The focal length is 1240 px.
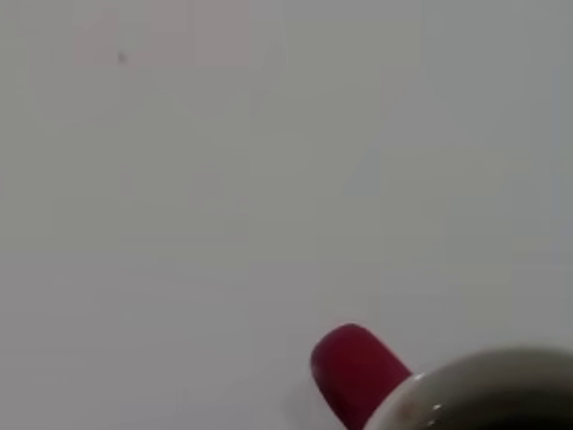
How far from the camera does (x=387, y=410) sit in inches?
11.10

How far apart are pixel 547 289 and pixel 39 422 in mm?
167

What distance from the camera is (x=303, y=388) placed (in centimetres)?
39.1

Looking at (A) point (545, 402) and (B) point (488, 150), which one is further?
(B) point (488, 150)

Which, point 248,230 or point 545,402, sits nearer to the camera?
point 545,402

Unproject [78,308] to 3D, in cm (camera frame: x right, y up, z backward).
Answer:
(-7.1, -3.2, -42.5)

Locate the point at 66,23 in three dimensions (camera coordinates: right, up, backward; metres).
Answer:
(-0.089, 0.078, -0.499)

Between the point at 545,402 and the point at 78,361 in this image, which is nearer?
the point at 545,402

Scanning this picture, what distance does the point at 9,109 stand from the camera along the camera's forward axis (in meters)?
0.482

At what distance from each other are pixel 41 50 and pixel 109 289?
0.395 ft

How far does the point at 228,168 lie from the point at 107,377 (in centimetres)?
8.6

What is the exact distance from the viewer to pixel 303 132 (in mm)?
443

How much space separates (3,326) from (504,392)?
0.200 meters

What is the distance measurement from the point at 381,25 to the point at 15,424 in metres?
0.194

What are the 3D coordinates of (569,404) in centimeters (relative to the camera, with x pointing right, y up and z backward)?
(6.5, -4.4, -29.4)

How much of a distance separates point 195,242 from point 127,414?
0.064 m

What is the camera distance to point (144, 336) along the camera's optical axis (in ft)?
1.358

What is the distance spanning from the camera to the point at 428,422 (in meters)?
0.296

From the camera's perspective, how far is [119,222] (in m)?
0.441

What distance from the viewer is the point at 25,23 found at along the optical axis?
19.89 inches

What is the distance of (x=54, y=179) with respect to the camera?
18.04 inches
